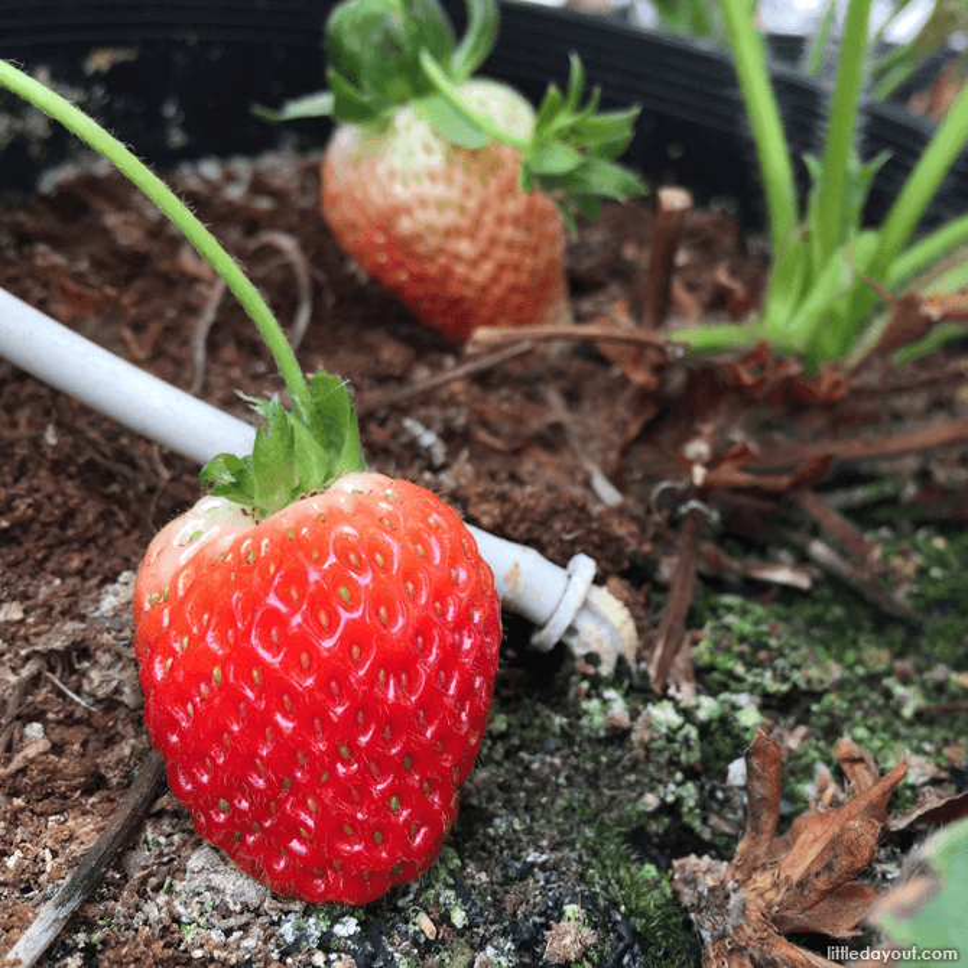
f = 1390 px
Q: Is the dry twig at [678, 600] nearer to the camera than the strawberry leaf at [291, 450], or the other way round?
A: The strawberry leaf
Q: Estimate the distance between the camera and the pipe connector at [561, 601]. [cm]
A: 15.3 cm
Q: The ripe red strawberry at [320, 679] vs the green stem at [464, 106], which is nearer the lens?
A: The ripe red strawberry
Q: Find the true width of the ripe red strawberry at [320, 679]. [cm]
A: 3.2 cm
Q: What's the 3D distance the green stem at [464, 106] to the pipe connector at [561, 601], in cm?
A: 6.5 cm
